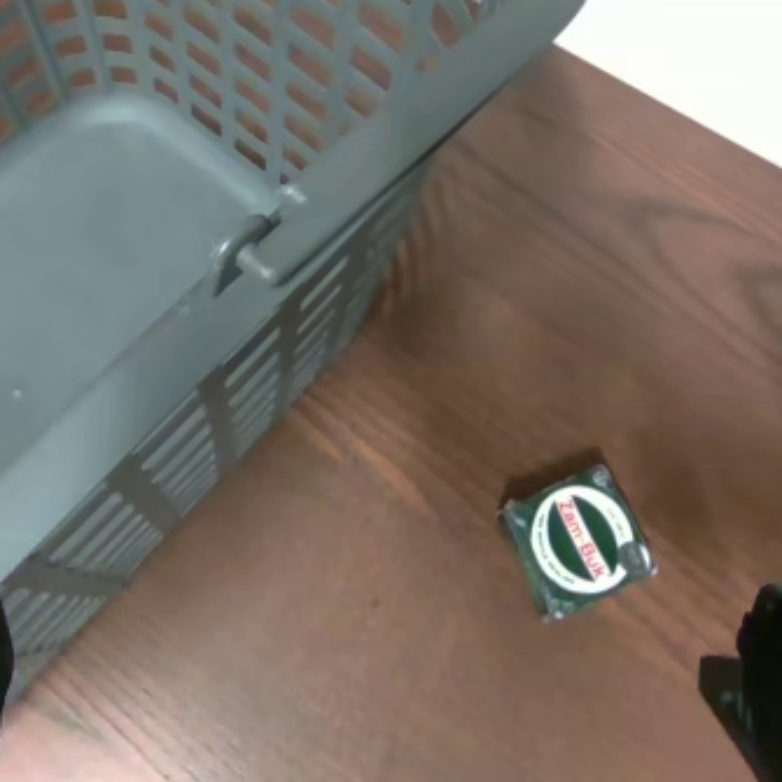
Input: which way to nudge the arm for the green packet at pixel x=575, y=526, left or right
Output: From the hand's current position, the green packet at pixel x=575, y=526 is to the right.
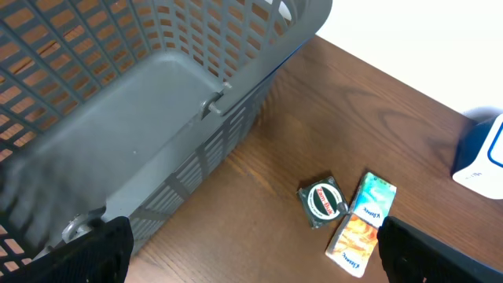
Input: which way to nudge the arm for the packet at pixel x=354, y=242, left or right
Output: From the hand's current position, the packet at pixel x=354, y=242 is to the right.
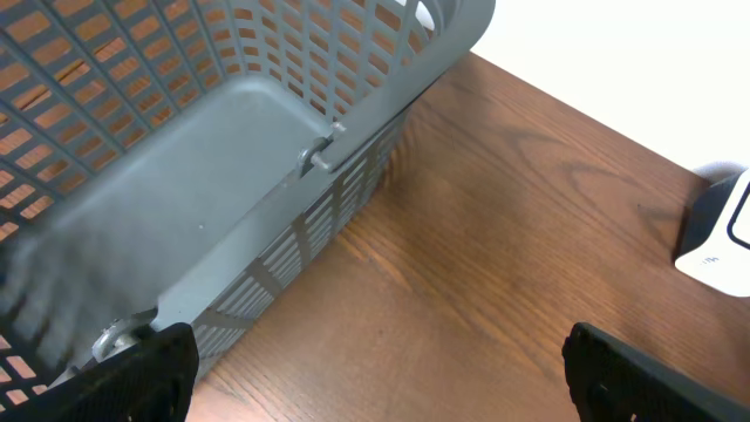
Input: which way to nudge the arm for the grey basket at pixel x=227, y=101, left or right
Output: From the hand's current position, the grey basket at pixel x=227, y=101 is to the left.
